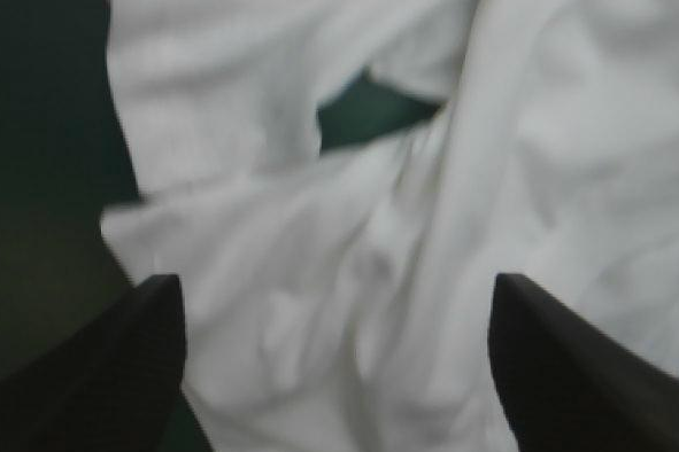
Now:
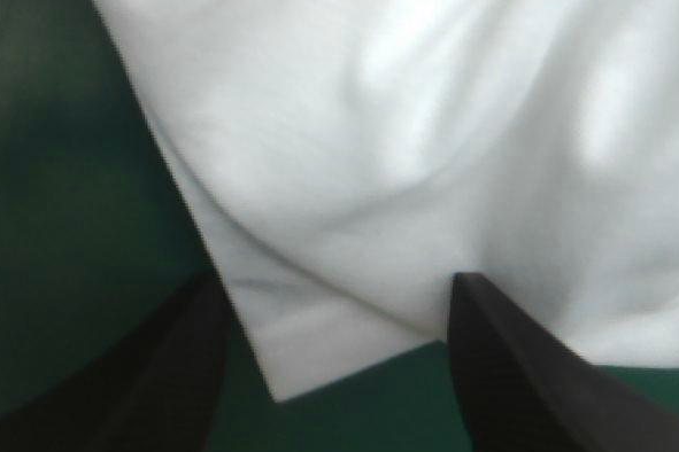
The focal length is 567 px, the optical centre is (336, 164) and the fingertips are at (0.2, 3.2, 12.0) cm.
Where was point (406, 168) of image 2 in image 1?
[288, 381]
